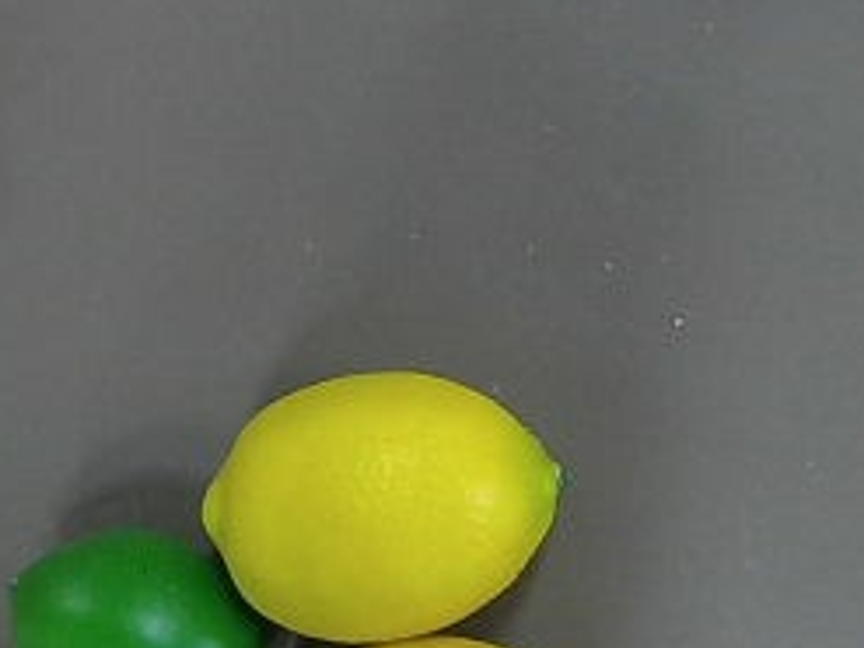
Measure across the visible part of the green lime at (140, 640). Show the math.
Actual size ≈ 6.3 cm
Endpoints: (15, 640), (260, 640)
Size in pixels = 260 - 15 = 245 px
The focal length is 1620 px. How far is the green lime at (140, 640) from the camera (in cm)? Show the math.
Depth = focal length × actual size / size in pixels = 1620 × 6.3 / 245 = 41.7 cm
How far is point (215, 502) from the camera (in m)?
0.41
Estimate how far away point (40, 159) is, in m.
0.48
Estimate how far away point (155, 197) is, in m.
0.47
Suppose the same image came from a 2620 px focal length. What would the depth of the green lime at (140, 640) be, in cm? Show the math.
Depth = focal length × actual size / size in pixels = 2620 × 6.3 / 245 = 67.4 cm
